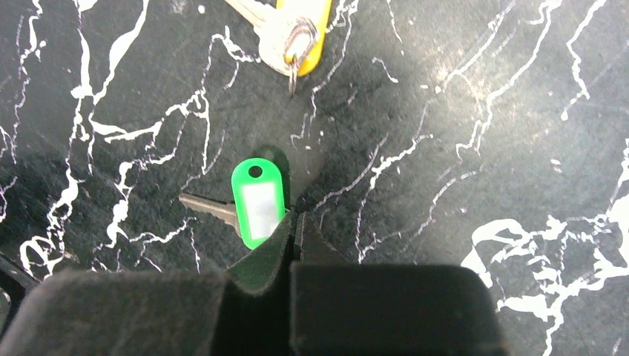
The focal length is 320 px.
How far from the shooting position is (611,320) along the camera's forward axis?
13.9 centimetres

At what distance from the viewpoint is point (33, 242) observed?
0.20 m

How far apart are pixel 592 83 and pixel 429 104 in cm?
5.6

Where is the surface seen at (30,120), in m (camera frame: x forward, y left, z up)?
(0.176, 0.158, 0.034)

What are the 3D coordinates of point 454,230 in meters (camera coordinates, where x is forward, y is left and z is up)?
(0.142, -0.062, -0.022)

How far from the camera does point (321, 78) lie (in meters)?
0.14

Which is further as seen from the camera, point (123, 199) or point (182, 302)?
point (123, 199)

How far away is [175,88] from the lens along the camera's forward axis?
15.1cm

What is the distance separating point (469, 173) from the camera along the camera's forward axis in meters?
0.13

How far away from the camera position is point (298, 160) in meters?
0.15

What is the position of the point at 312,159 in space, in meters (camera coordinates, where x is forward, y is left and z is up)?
(0.147, 0.001, 0.010)

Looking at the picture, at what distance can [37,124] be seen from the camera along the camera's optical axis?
17.6cm

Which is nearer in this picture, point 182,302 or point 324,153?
point 182,302

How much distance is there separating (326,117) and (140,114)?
9.4cm

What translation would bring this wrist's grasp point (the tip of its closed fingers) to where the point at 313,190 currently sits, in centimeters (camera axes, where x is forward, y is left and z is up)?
(0.2, -0.7, 1.3)

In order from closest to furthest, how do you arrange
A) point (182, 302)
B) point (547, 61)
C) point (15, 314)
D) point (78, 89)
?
point (182, 302) < point (547, 61) < point (78, 89) < point (15, 314)

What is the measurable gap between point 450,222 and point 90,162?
189 millimetres

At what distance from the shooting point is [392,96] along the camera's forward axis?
132 millimetres

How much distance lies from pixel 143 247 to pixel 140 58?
0.339 feet

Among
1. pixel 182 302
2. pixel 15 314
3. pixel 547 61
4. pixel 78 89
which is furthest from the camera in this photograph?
pixel 15 314

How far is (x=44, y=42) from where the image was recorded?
6.29 inches

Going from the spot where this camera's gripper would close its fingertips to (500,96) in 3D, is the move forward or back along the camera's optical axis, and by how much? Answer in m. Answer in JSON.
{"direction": "back", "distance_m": 0.026}

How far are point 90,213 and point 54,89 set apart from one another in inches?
2.74

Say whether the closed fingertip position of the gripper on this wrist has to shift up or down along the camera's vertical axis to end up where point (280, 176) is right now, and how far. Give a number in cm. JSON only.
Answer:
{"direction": "up", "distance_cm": 2.0}

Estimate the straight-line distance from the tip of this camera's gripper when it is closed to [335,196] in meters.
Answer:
0.02

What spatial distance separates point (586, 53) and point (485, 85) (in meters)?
0.03

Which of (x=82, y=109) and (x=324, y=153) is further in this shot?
(x=82, y=109)
